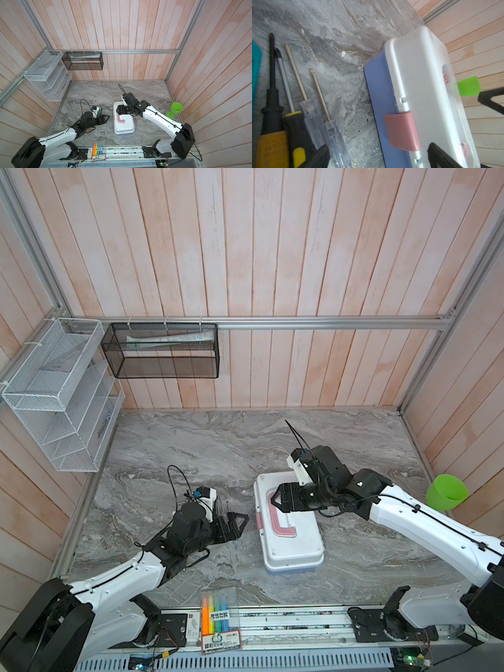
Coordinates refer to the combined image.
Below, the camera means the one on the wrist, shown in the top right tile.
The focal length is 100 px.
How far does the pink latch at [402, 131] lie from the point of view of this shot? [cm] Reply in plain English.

The image puts the pink latch at [402, 131] at a depth of 14.2 cm.

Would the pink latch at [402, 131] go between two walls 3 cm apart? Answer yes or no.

no

